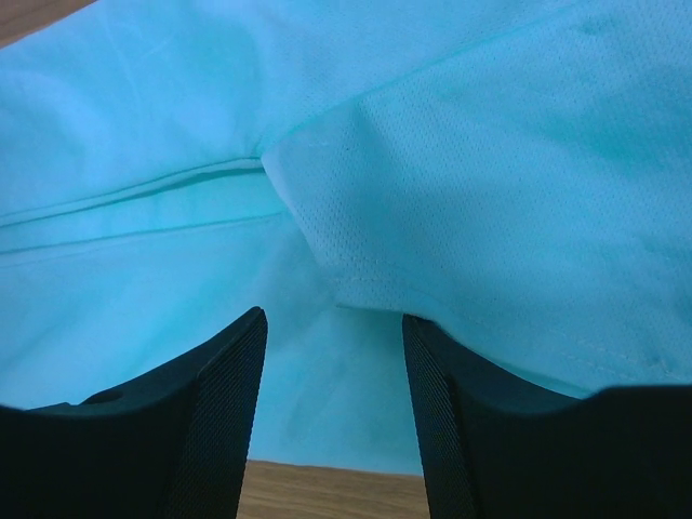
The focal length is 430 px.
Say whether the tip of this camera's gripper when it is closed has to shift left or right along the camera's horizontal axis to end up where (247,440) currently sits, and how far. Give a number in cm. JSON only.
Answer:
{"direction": "left", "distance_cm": 2.3}

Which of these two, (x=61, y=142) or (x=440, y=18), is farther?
(x=61, y=142)

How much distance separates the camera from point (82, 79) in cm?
22.3

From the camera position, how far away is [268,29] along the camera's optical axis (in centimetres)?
17.5

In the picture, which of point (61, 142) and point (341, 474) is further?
point (61, 142)

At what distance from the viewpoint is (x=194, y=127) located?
199mm

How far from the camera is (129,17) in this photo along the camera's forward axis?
20.5cm

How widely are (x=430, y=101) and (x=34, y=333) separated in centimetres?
28.0

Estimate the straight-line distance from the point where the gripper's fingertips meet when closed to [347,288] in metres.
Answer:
0.013

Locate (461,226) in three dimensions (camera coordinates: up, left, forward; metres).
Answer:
(0.013, -0.040, 0.153)

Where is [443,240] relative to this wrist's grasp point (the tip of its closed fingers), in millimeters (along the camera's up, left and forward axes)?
(27, -40, 5)

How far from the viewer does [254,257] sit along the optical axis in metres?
0.196

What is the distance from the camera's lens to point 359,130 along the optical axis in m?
0.156

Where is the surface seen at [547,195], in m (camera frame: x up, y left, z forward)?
(0.023, -0.069, 0.146)

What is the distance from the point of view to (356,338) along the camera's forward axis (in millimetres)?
183

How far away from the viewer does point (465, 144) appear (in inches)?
5.90

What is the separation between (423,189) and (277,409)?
12.5 centimetres

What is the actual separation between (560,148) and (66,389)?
0.299m

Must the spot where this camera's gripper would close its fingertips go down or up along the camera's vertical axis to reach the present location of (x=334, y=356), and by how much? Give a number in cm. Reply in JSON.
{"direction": "down", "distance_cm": 2.2}

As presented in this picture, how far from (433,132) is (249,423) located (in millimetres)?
114

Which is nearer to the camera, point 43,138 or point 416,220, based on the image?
point 416,220

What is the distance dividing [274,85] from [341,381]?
130mm

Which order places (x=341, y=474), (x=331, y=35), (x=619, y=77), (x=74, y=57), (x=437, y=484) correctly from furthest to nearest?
(x=74, y=57) → (x=341, y=474) → (x=331, y=35) → (x=619, y=77) → (x=437, y=484)

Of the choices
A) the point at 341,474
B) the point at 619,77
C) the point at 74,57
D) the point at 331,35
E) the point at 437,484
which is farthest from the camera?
the point at 74,57

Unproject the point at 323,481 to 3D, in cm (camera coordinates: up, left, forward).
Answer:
(-10.5, 1.2, 20.2)

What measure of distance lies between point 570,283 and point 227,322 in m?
0.152

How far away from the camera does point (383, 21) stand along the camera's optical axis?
0.520ft
